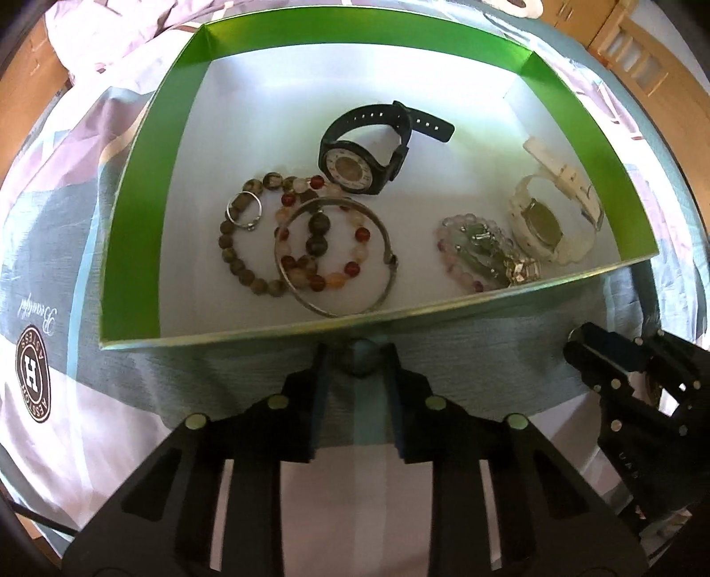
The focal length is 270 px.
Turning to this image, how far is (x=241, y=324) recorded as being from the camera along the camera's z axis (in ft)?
0.41

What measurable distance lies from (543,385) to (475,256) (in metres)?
0.09

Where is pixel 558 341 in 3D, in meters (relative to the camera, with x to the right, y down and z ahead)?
(0.135, 0.039, 0.141)

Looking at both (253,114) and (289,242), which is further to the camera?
(253,114)

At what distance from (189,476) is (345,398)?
0.08m

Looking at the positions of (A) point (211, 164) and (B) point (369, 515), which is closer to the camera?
(B) point (369, 515)

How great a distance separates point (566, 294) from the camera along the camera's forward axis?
150 mm

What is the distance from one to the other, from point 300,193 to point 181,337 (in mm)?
105

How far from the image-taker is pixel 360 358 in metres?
0.13

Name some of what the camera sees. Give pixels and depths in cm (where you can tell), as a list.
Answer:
- small ring (244, 211)
- green box (132, 213): 7.1 cm
- metal bangle (337, 262)
- white watch (546, 213): 14.6 cm
- black watch (355, 164): 12.7 cm

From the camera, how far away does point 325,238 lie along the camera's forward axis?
0.14 m

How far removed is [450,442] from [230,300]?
0.11m

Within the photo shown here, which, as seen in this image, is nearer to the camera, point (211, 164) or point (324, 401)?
point (324, 401)

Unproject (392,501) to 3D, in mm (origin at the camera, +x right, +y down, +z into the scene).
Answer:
(20, 114, 108)

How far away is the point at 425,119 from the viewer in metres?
0.16

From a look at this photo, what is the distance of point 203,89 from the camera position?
0.13 m

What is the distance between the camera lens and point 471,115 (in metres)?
0.19

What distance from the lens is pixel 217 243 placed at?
0.13 m
